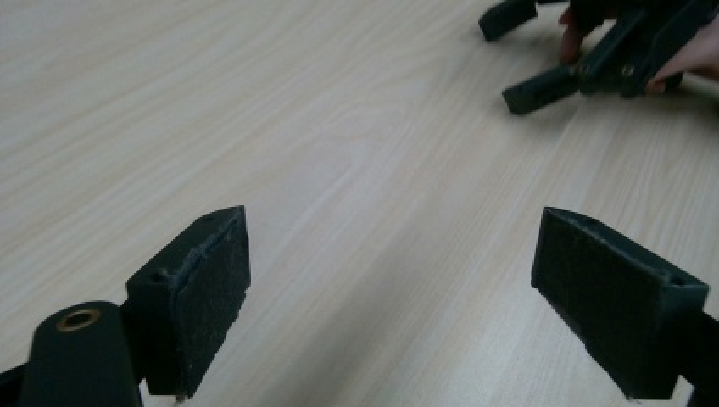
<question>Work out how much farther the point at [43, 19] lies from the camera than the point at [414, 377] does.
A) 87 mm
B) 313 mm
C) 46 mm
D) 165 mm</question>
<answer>A) 87 mm</answer>
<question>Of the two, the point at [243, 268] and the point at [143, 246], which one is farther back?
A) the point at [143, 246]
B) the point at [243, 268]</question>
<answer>A) the point at [143, 246]</answer>
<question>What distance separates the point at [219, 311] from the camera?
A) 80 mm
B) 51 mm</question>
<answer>A) 80 mm</answer>
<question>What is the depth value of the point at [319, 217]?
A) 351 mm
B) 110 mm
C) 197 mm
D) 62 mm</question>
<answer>C) 197 mm</answer>
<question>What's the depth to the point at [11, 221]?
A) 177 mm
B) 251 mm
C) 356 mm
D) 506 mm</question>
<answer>A) 177 mm</answer>
